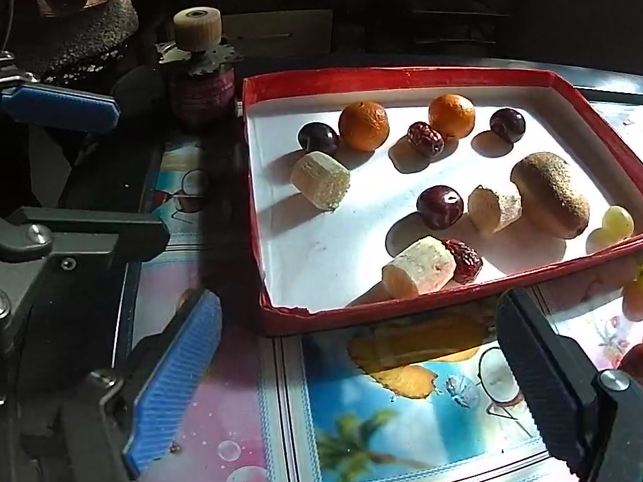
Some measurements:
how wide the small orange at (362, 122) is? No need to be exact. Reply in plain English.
roughly 34 mm

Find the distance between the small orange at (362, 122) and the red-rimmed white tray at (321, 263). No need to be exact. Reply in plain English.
It comes to 103 mm.

